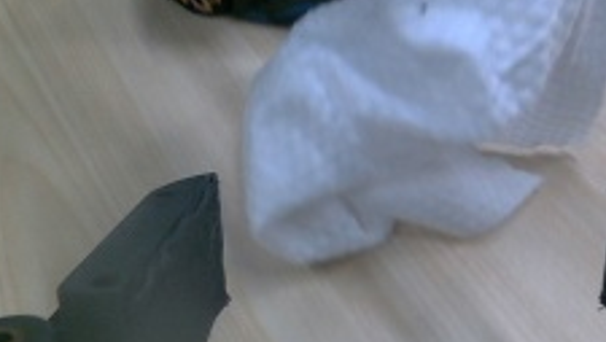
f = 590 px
Given 20 centimeters, is the crumpled white wipe @ (440,55) nearer the camera than that?
A: Yes
B: No
Answer: A: Yes
What depth does the camera see pixel (71,49) at?
A: 20.1 centimeters
B: 4.9 centimeters
C: 2.4 centimeters
D: 9.9 centimeters
Answer: A: 20.1 centimeters
Check if pixel (144,22) is closer to camera than pixel (238,171).
A: Yes
B: No
Answer: B: No
Which one is farther, camera-wise: pixel (44,1) or pixel (265,200)?
A: pixel (265,200)
B: pixel (44,1)
Answer: B: pixel (44,1)
Say how far the crumpled white wipe @ (440,55) is from pixel (144,22).
A: 7.5 centimeters
B: 4.3 centimeters
C: 13.1 centimeters
Answer: C: 13.1 centimeters
